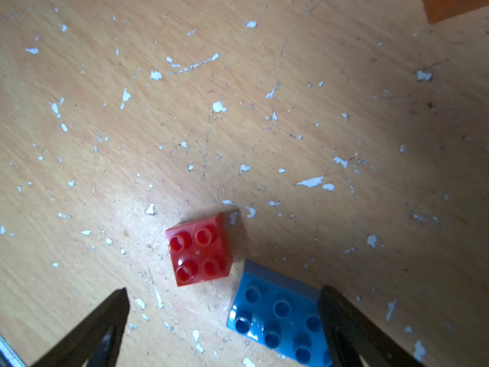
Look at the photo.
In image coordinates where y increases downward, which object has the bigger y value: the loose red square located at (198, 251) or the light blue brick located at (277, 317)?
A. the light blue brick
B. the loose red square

A.

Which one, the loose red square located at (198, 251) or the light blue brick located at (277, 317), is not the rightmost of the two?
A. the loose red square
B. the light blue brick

A.

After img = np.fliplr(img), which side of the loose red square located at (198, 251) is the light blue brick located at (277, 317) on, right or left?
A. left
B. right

A.

